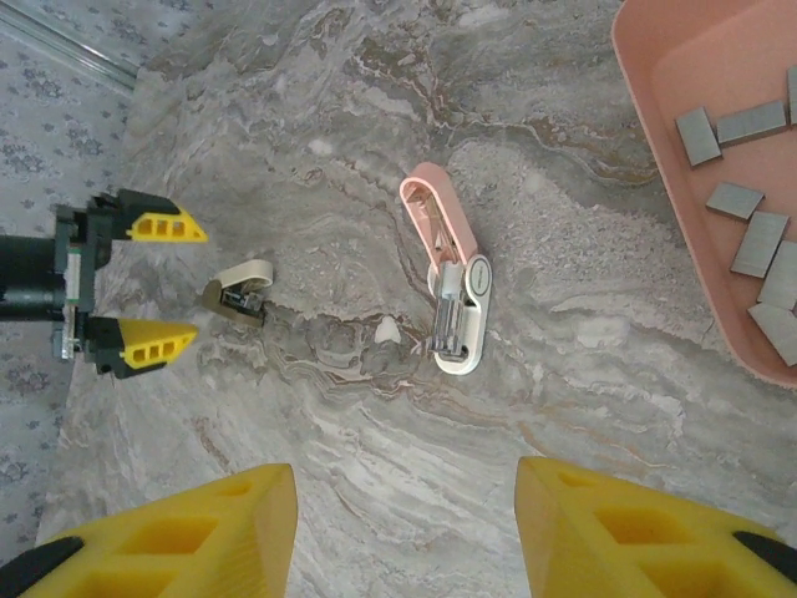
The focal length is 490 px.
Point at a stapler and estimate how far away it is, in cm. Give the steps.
Position in the image: (461, 273)
Endpoints: (432, 163), (472, 369)
Size in pixels = sqrt((472 - 432)^2 + (369 - 163)^2) = 210 px
True size ≈ 11.1 cm
Depth = focal length * true size / size in pixels = 490 * 11.1 / 210 = 25.9 cm
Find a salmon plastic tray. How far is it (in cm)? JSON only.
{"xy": [717, 55], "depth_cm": 22.6}
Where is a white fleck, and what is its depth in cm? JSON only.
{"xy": [386, 330], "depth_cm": 31.7}
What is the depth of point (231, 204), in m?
0.47
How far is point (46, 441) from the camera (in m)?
0.65
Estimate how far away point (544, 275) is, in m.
0.26
